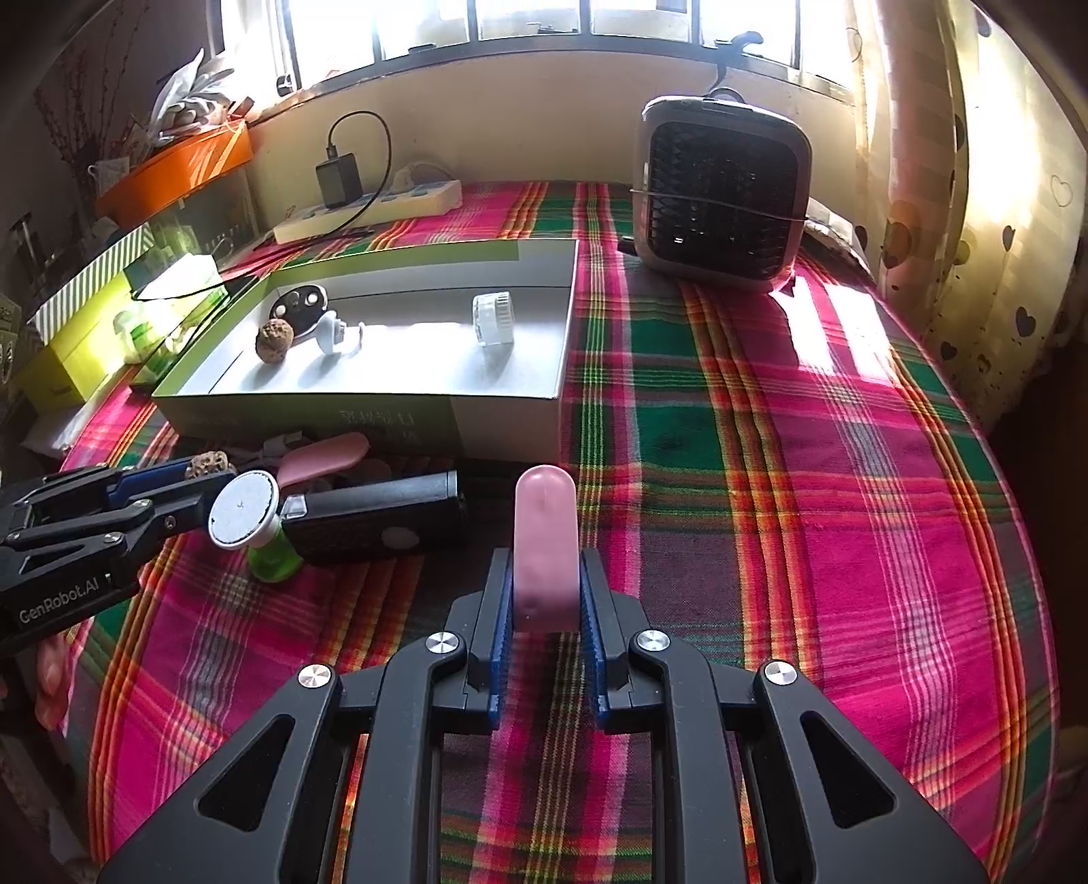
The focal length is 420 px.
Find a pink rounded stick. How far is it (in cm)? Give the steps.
Pixel: (545, 498)
Edges: (546, 465), (546, 632)
Apparent size = 632 - 465 = 167 px
Actual size ≈ 4.7 cm
Distance = focal length · actual size / apparent size = 420 · 4.7 / 167 = 11.8 cm
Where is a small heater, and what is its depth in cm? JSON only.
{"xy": [723, 173], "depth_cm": 19.4}
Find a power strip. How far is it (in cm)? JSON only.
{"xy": [425, 200], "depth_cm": 38.4}
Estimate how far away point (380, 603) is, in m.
0.132
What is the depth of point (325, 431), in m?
0.164
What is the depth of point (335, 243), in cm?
38.5
